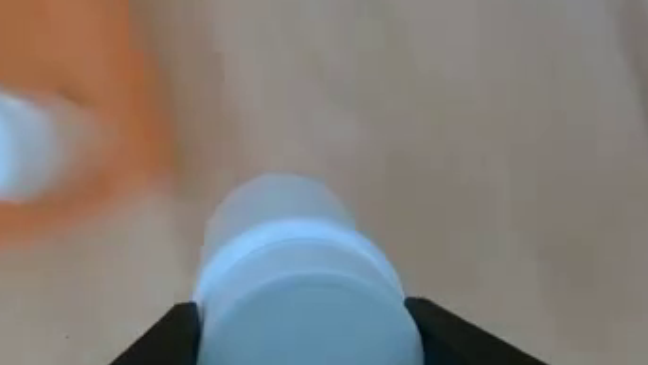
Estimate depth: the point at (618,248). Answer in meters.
Around 0.227 meters.
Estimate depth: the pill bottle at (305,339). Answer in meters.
Around 0.091 meters.
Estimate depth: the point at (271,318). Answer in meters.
Around 0.090 meters.
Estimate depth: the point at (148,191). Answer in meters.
Around 0.250 meters.
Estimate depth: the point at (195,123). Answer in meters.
Around 0.245 meters.
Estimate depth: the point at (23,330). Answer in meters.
Around 0.265 meters.
